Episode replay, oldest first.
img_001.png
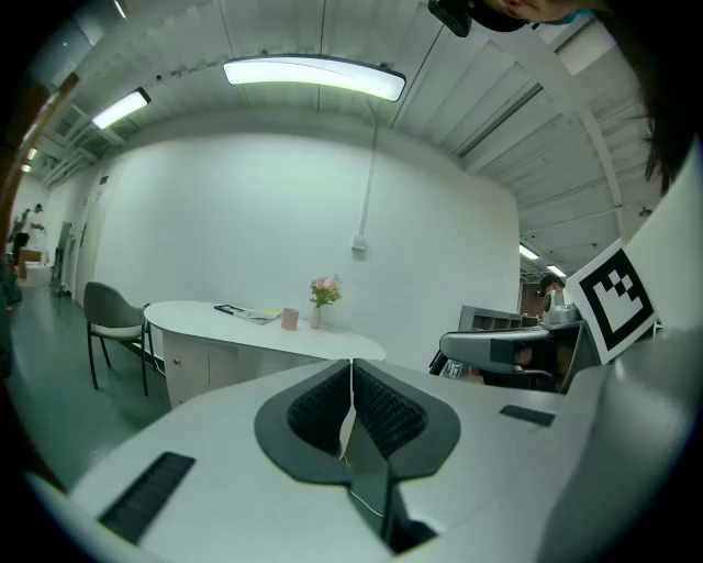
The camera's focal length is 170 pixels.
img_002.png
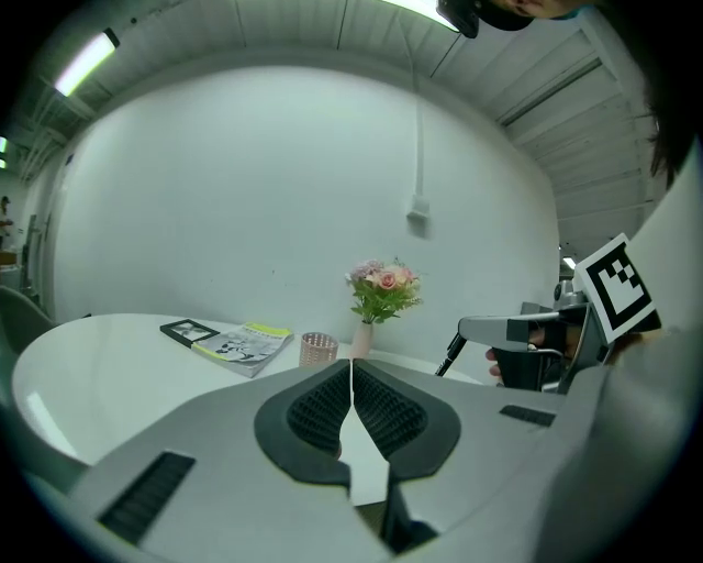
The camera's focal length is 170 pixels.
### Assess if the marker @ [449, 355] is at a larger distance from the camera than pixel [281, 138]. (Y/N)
N

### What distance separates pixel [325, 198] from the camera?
Pixel [325, 198] sits about 60.7 centimetres away.

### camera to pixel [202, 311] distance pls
I'd estimate 53.3 centimetres.

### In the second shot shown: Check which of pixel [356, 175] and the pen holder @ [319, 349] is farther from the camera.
I think pixel [356, 175].

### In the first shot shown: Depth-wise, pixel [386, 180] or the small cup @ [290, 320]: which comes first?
the small cup @ [290, 320]

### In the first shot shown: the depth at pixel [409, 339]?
Roughly 125.0 centimetres.

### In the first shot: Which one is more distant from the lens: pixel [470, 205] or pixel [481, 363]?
Looks like pixel [470, 205].

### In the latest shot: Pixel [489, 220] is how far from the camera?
Close to 78.5 centimetres.

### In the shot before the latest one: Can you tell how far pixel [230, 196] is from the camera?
104.6 centimetres from the camera.

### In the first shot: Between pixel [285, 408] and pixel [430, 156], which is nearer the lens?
Pixel [285, 408] is in front.

